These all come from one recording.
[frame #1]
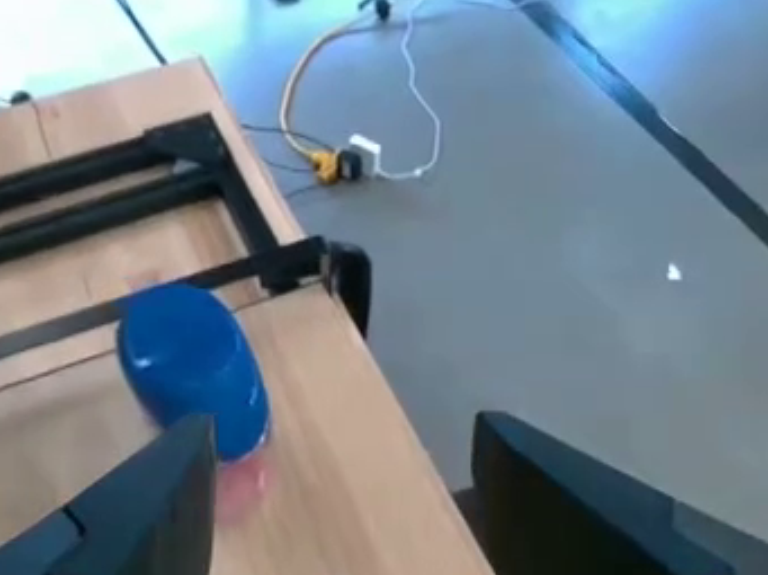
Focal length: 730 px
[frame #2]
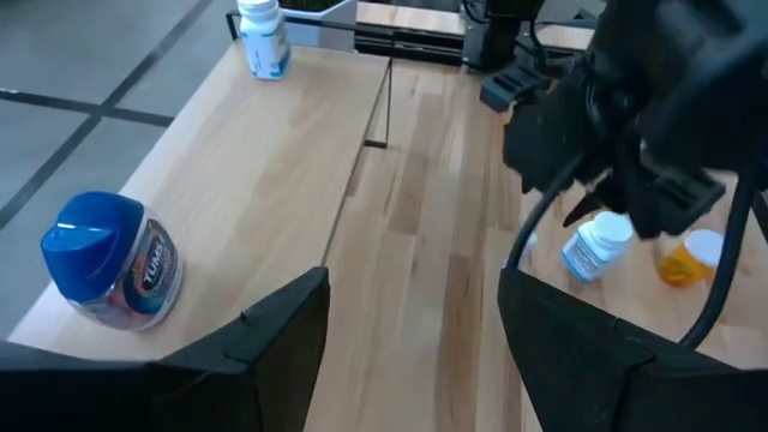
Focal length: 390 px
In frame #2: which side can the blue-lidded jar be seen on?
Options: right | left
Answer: left
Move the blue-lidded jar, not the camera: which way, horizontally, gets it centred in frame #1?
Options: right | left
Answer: right
